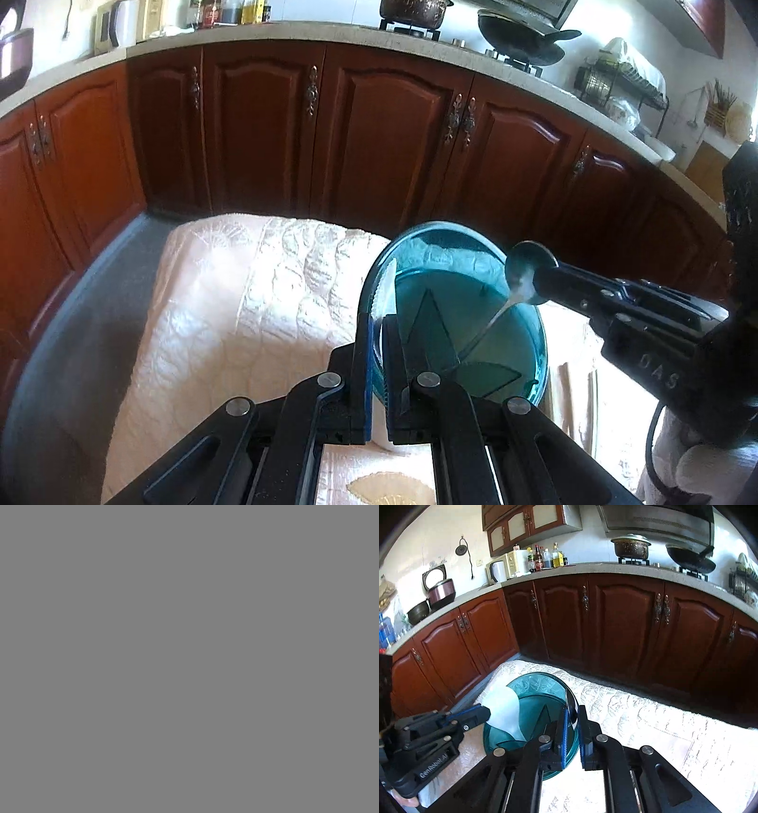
Looking through the camera, the cloth located at (651, 718) is about 20.8 cm away.
The metal spoon located at (571, 704) appears at a camera distance of 12.7 cm.
When the spot at (614, 678) and the white plastic utensil located at (504, 708) are compared by camera distance, the farther is the spot at (614, 678).
